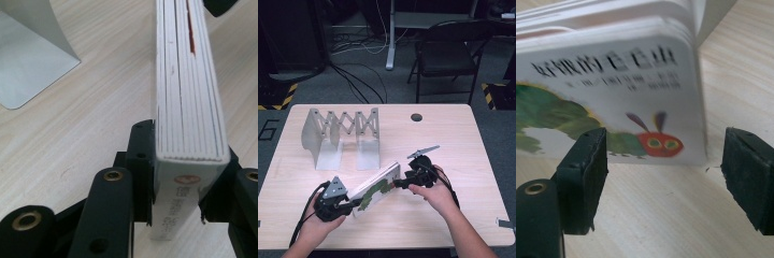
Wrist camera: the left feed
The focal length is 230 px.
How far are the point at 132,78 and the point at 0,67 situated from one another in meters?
0.135

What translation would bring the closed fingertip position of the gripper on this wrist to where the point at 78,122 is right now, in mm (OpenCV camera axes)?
(-65, -14, 100)

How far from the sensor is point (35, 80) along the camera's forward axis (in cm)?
24.0

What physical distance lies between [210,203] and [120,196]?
0.034m

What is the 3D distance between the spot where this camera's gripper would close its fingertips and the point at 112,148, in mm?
92

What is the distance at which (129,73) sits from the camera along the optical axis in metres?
0.242

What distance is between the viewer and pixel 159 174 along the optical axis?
0.216ft

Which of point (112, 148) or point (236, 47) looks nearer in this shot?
point (112, 148)

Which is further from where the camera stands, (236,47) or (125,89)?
(236,47)

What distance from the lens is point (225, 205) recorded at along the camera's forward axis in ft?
0.255

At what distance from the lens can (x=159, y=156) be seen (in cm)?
6.0

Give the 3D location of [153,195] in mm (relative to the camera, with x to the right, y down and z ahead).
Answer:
(8, 23, 80)

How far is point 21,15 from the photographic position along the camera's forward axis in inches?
10.70

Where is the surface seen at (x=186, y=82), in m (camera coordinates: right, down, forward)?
(0.019, -0.015, 0.073)

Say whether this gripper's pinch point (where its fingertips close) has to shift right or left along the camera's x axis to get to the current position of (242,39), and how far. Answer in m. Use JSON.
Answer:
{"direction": "right", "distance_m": 0.116}

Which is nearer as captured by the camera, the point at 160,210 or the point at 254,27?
the point at 160,210

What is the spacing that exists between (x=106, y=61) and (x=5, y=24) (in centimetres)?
13.6

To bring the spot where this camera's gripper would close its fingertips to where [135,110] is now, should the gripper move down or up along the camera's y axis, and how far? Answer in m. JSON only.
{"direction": "up", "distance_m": 0.025}

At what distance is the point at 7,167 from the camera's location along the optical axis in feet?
0.630

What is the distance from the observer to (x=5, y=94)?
230 millimetres

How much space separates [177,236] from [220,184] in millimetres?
101

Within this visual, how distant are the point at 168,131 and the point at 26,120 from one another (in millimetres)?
182

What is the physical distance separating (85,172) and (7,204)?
5.8 cm

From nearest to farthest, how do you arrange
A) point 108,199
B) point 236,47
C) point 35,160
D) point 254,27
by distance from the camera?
point 108,199 → point 35,160 → point 236,47 → point 254,27

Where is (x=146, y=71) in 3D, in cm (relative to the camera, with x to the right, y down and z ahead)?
(1.9, -6.0, 24.3)

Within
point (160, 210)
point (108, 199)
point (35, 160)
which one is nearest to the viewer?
point (108, 199)

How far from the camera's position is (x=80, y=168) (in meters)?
0.189
